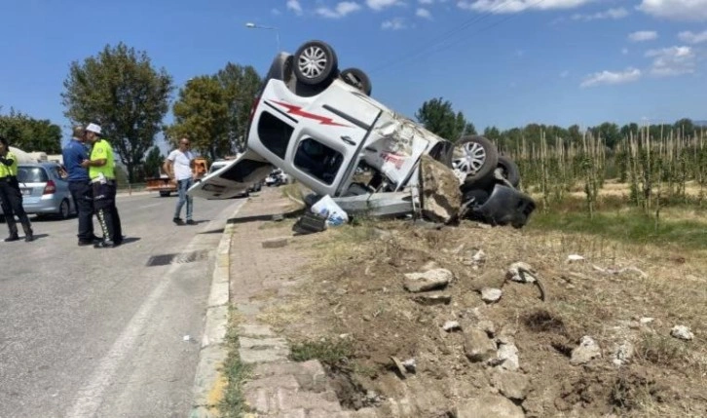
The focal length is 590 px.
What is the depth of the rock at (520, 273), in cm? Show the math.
Edge pixels: (507, 272), (533, 272)
True size ≈ 24.1 cm
Apparent size = 533 - 507 = 26 px
Distance = focal length × true size / apparent size = 590 × 24.1 / 26 = 546.9 cm
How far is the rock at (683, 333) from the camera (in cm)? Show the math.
Edge pixels: (670, 329), (694, 335)
True size ≈ 18.5 cm
Apparent size = √((694 - 670)² + (335 - 329)²) = 25 px
Distance = focal length × true size / apparent size = 590 × 18.5 / 25 = 436.6 cm
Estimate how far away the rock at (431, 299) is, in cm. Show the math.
Edge pixels: (412, 299), (451, 299)
True size ≈ 33.4 cm
Apparent size = 451 - 412 = 39 px
Distance = focal length × true size / apparent size = 590 × 33.4 / 39 = 505.3 cm
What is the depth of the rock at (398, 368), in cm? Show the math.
Edge pixels: (393, 356), (404, 378)
True size ≈ 18.5 cm
Apparent size = √((404 - 393)² + (378 - 356)²) = 25 px
Distance = focal length × true size / apparent size = 590 × 18.5 / 25 = 436.6 cm
